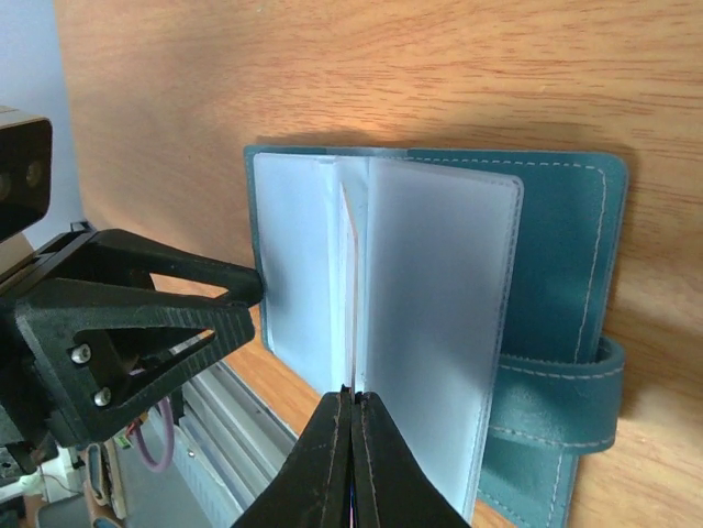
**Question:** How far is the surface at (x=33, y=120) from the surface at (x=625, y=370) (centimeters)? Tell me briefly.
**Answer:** 20.7 centimeters or so.

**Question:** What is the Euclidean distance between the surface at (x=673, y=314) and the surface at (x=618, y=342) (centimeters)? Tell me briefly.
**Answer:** roughly 1.3 centimeters

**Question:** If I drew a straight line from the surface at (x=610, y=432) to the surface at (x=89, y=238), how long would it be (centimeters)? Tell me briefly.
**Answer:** Straight line: 21.3 centimeters.

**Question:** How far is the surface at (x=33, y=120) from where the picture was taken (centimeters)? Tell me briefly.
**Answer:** About 16.0 centimeters from the camera.

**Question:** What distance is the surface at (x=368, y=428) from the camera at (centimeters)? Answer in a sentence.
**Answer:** It's roughly 7.4 centimeters from the lens.

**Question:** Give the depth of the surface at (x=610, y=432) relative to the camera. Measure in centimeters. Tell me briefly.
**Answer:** Close to 9.4 centimeters.

